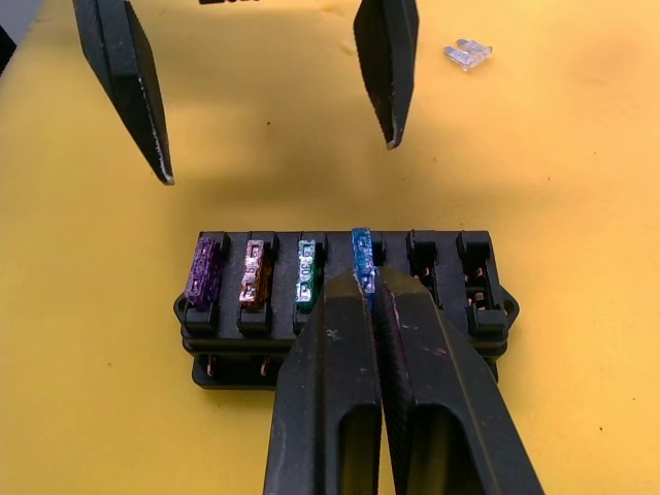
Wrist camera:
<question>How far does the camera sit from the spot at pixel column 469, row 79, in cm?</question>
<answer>20.2 centimeters.</answer>
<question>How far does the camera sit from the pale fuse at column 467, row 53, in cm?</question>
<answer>21.0 centimeters.</answer>
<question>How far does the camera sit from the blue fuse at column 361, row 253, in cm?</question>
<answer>10.9 centimeters.</answer>
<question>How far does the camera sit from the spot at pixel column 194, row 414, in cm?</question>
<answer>13.1 centimeters.</answer>
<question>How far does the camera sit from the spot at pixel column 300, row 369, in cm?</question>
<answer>6.5 centimeters.</answer>
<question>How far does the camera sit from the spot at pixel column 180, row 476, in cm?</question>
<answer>12.0 centimeters.</answer>
